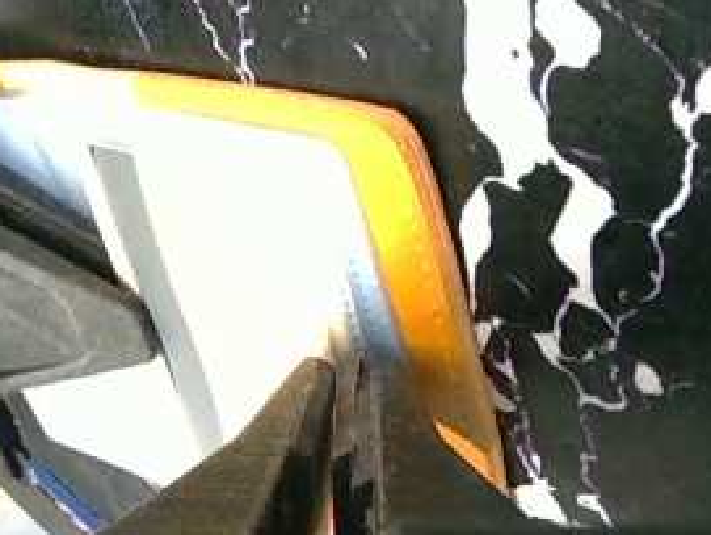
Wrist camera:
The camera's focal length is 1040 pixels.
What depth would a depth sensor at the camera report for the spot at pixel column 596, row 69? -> 0.099 m
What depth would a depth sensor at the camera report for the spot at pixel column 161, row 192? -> 0.165 m
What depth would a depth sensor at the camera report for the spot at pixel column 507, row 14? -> 0.103 m
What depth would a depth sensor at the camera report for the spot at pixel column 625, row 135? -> 0.101 m
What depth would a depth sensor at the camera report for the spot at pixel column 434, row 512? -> 0.086 m
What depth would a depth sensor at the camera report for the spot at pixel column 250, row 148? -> 0.142 m
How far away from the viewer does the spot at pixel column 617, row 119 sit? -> 0.100 m
